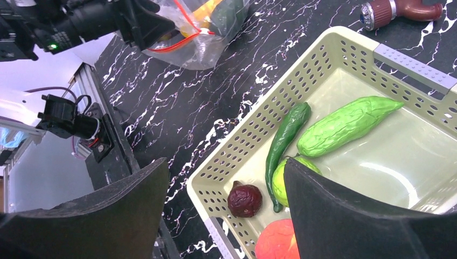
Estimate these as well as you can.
| the cucumber at <345, 126> horizontal offset from tool tip | Right by 0.145 m |
| the green round fruit at <278, 175> horizontal offset from tool tip | Right by 0.065 m |
| the slim dark green vegetable at <296, 118> horizontal offset from tool tip | Right by 0.100 m |
| the slim dark green vegetable at <296, 118> distance from lens | 0.334 m |
| gripper approach offset of the green round fruit at <278, 175> | 0.065 m |
| the cucumber at <345, 126> observed depth | 0.284 m |
